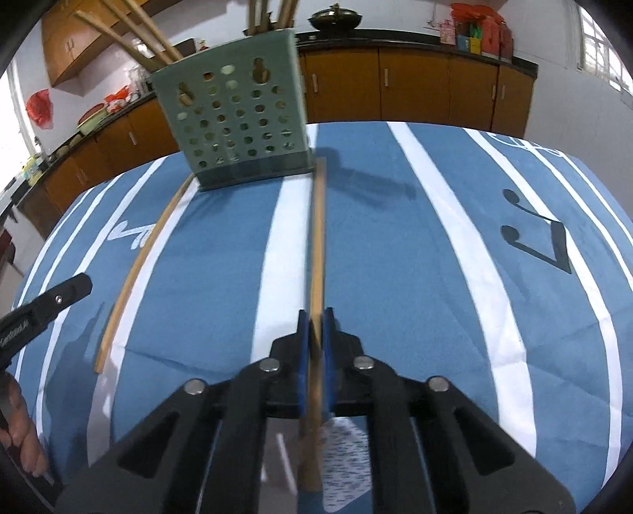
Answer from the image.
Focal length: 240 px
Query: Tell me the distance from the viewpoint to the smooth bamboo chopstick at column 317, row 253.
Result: The camera is 158 millimeters from the smooth bamboo chopstick at column 317, row 253.
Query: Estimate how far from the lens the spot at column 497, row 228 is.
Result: 158 millimeters or so.
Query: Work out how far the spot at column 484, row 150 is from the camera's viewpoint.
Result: 248 millimeters.
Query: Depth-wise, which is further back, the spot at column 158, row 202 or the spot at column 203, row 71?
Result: The spot at column 158, row 202 is further.
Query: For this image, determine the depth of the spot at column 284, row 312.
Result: 137 millimeters or so.
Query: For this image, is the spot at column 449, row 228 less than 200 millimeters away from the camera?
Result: yes
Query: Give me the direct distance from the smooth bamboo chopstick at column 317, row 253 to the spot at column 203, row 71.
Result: Roughly 176 millimeters.
